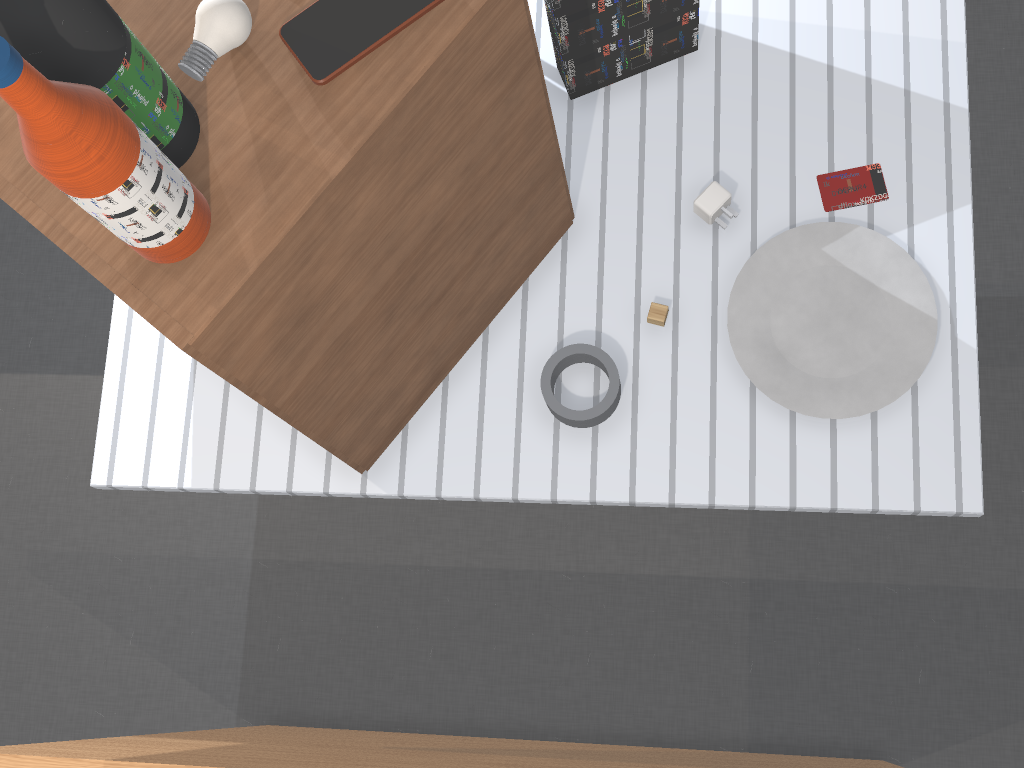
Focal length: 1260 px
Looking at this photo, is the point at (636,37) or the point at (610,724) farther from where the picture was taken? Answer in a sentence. The farther one is the point at (610,724).
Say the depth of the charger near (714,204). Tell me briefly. Close to 1.67 meters.
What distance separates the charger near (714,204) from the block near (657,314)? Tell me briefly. About 0.17 meters, straight-line.
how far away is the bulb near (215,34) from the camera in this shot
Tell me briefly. 1.10 meters or so.
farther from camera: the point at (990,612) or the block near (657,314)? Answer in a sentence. The point at (990,612) is the farther one.
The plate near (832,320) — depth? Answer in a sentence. I'd estimate 1.65 meters.
